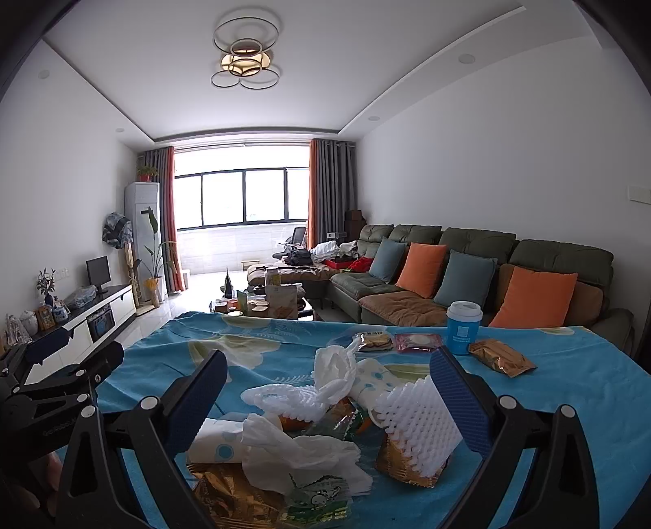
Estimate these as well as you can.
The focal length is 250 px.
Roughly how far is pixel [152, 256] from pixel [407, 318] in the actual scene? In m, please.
Straight-line distance, pixel [152, 256] to pixel [407, 318]: 3.24 meters.
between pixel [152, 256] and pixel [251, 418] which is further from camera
Measured from the camera, the farther of pixel [152, 256] and pixel [251, 418] is pixel [152, 256].
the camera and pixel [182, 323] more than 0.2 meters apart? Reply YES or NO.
YES
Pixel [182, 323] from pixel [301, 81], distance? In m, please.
Measured point to point, pixel [182, 323] and pixel [301, 81] are 2.52 meters apart.
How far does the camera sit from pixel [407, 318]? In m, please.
Pixel [407, 318] appears at a camera distance of 1.32 meters.
